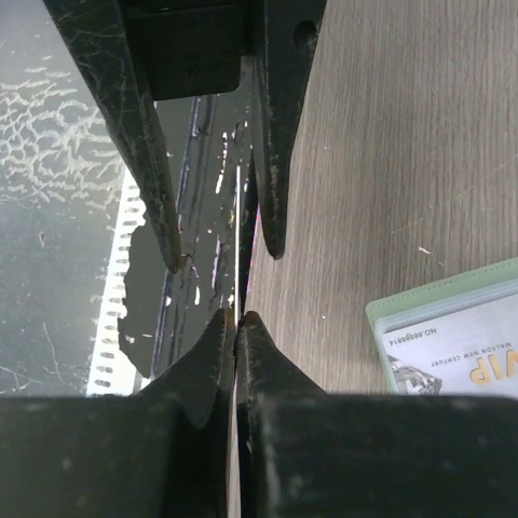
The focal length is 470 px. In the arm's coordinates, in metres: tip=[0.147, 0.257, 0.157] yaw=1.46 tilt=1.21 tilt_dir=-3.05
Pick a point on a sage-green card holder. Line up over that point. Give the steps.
Sage-green card holder: at (486, 334)
Spot straight below the gripper: (355, 358)
Gap right in the image ≈ 0.072 m
Gap up in the image ≈ 0.008 m
Image right, in the arm's axes = (cos(yaw), sin(yaw)) = (cos(1.46), sin(1.46)) = (0.111, 0.994)
Image up, in the arm's axes = (-sin(yaw), cos(yaw)) = (-0.994, 0.111)
Move = gap right · image right + gap up · image up = 0.072 · (0.111, 0.994) + 0.008 · (-0.994, 0.111) = (0.000, 0.072) m
Goal = tip + move = (0.147, 0.257) + (0.000, 0.072) = (0.147, 0.329) m
Length of the move = √(0.000² + 0.072²) = 0.072 m
Already lined up (within 0.02 m)? 0.072 ≥ 0.02, so no
